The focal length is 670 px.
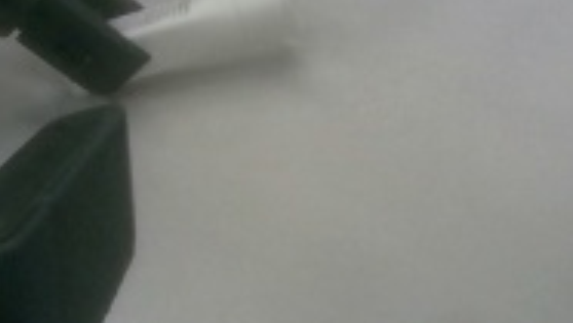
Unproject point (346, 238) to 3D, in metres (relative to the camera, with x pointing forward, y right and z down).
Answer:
(0.197, 0.017, 0.022)

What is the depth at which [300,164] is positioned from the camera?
0.220m

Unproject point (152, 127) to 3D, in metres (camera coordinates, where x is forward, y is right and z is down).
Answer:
(0.244, -0.049, -0.013)

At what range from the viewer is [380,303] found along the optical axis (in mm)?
181

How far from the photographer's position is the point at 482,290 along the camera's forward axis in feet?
0.586

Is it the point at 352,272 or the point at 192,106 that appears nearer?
the point at 352,272

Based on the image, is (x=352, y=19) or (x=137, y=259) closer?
(x=137, y=259)

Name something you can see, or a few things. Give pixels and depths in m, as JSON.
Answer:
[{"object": "white tube", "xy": [220, 16], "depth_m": 0.237}]

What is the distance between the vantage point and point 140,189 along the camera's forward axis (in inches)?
8.83

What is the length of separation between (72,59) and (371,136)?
106 mm

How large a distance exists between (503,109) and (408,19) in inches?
2.45

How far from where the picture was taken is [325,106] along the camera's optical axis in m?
0.237

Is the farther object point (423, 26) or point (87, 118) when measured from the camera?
point (423, 26)

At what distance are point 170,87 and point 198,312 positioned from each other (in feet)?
0.329

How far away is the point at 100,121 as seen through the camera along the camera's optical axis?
89 mm

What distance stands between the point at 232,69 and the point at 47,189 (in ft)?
0.625

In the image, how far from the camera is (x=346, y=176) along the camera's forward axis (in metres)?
0.213

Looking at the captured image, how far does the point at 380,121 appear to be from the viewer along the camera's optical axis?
0.747 ft
